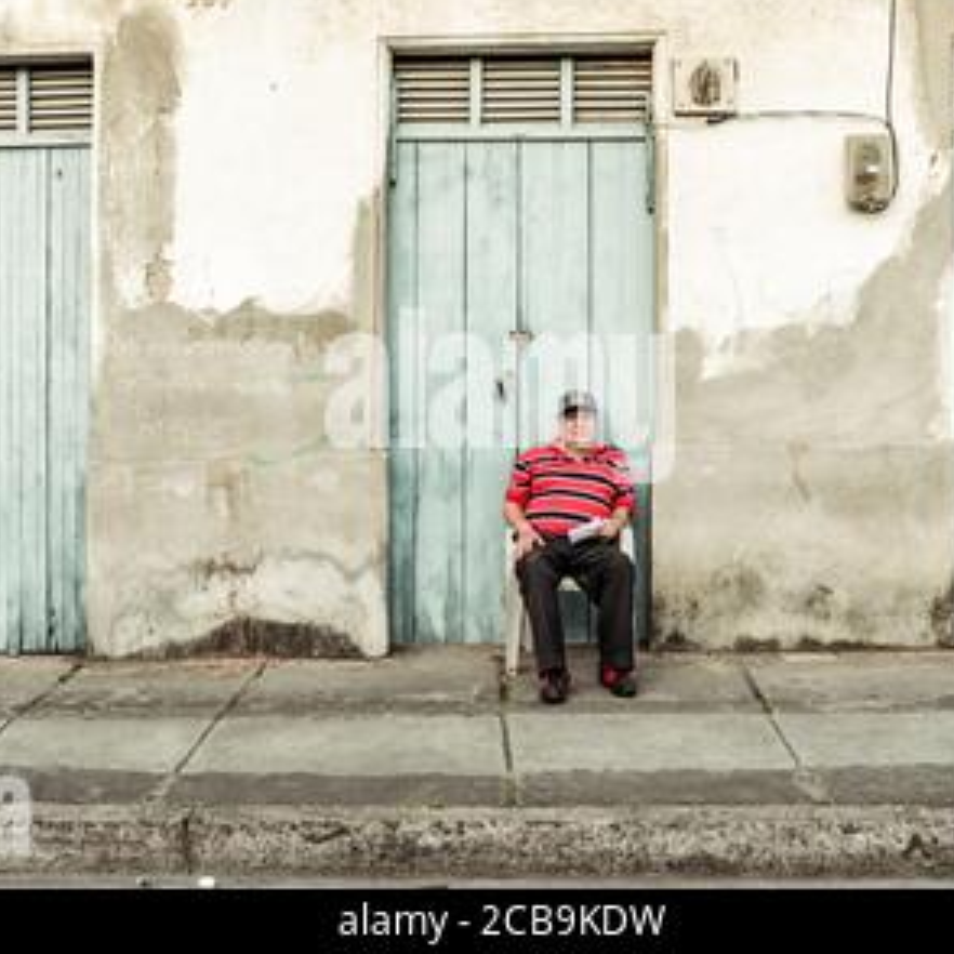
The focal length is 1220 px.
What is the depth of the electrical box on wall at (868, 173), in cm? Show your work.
Edge pixels: (870, 133), (871, 214)
Physical span ≈ 41.4 cm
Apparent span = sqrt((871 - 870)^2 + (214 - 133)^2) = 81 px
Distance = focal length * physical span / apparent span = 1220 * 41.4 / 81 = 623.6 cm
